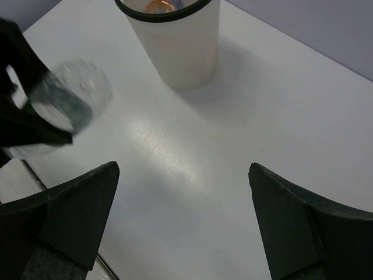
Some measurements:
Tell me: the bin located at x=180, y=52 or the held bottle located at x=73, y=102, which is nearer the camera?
Of the bin located at x=180, y=52 and the held bottle located at x=73, y=102, the shallower in depth is the held bottle.

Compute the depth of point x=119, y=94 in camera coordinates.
The z-distance from the camera to point x=119, y=94 is 60.7 cm.

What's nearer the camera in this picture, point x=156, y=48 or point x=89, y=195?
For point x=156, y=48 versus point x=89, y=195, closer to the camera is point x=89, y=195.

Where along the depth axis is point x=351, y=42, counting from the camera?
The depth at point x=351, y=42 is 49.7 cm.

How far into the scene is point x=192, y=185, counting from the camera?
The picture puts point x=192, y=185 at a depth of 50.5 cm.

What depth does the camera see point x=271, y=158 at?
The distance from the camera to point x=271, y=158 is 50.2 cm.

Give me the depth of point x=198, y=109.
The estimated depth of point x=198, y=109 from the camera is 56.2 cm.

